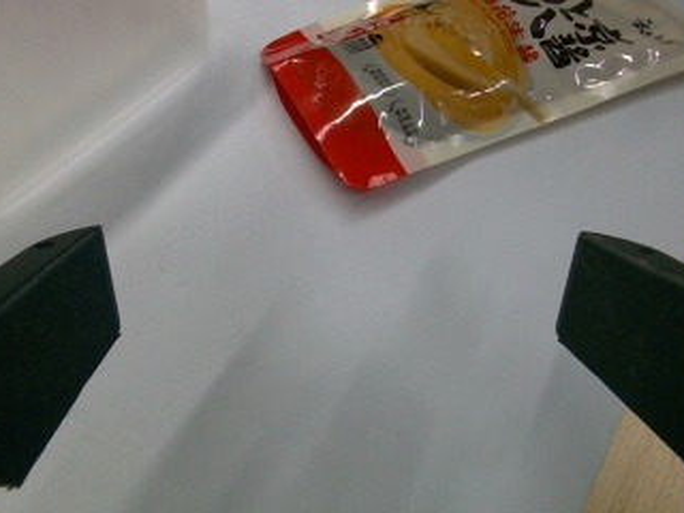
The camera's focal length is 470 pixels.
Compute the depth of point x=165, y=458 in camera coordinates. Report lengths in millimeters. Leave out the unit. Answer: 119
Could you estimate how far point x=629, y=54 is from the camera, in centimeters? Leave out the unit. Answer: 18.1
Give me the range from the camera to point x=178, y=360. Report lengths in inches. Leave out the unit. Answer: 5.2
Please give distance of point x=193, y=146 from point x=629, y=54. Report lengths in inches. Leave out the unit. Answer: 6.6
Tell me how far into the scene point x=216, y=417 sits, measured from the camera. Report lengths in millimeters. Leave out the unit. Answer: 124
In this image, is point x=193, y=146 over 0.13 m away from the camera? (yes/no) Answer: Yes
